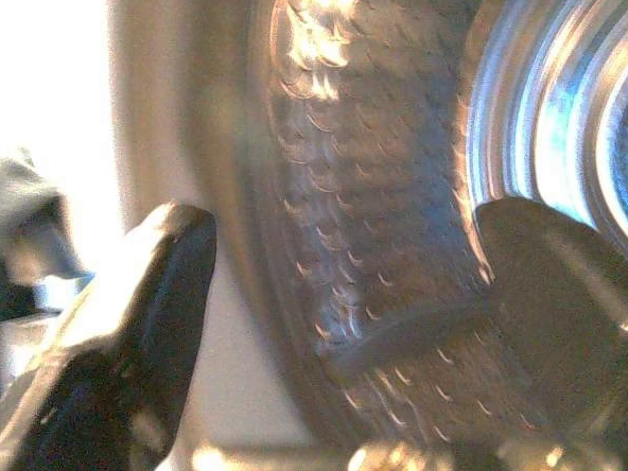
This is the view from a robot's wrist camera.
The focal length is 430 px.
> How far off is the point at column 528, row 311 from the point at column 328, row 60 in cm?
35.2
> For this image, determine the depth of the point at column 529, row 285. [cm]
7.7
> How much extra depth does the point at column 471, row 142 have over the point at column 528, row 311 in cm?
43.5
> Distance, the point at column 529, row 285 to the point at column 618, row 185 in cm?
54.5
